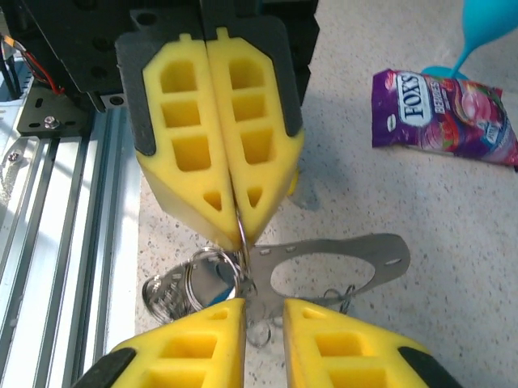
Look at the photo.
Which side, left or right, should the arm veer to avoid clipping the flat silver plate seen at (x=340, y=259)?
left

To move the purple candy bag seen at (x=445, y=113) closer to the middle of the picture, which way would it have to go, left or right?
left

